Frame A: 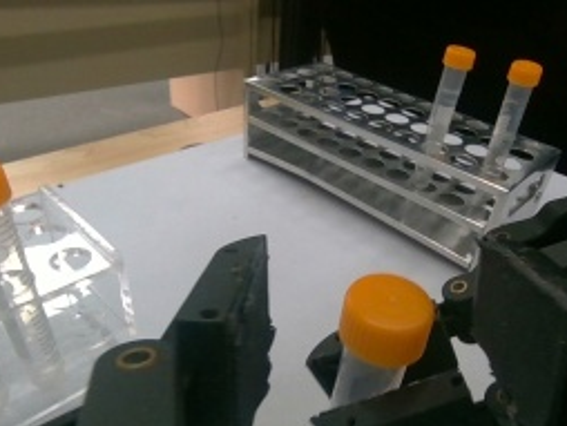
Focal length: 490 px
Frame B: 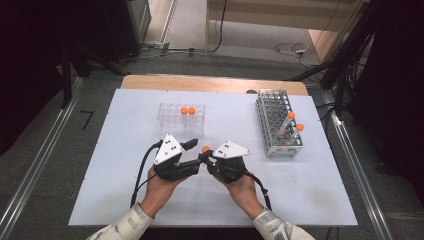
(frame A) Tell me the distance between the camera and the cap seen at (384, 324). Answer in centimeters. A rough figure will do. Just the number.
11
